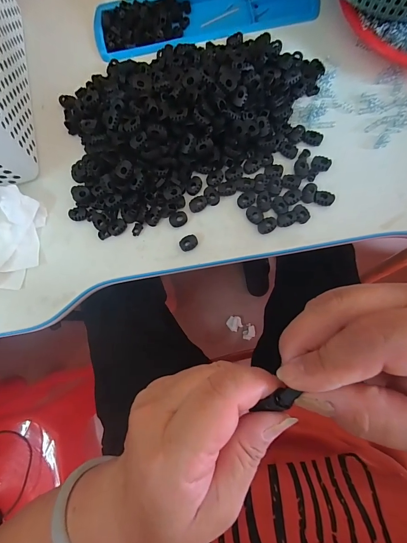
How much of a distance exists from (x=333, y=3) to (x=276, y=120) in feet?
0.67

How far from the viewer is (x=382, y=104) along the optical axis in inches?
14.31

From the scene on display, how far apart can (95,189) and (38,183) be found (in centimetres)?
9.0

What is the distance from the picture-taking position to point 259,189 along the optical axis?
0.34m

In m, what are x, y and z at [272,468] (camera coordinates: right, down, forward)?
(0.056, 0.162, 0.229)

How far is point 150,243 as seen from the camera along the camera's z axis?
0.35 metres

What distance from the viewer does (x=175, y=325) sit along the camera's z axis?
54.6 centimetres

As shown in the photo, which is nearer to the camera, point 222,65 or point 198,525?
point 198,525

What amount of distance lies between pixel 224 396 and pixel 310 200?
0.924 ft

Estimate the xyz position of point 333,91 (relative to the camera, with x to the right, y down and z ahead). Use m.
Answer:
(0.164, -0.226, 0.369)

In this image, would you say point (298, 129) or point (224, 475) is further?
point (298, 129)

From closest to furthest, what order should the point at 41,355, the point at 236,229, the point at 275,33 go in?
the point at 236,229, the point at 275,33, the point at 41,355

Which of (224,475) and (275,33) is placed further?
(275,33)

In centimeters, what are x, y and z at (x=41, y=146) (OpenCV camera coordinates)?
(-21.0, -16.1, 38.0)

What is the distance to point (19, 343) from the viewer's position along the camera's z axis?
1.06 meters

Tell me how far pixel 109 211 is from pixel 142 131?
0.10 metres

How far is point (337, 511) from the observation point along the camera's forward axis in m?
0.20

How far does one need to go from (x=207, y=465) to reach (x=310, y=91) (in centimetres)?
42.0

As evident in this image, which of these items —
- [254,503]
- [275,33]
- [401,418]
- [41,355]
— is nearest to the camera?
[401,418]

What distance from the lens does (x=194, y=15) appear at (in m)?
0.43

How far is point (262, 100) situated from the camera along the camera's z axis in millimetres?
348

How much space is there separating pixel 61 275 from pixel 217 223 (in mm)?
200

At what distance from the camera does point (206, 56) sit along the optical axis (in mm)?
376
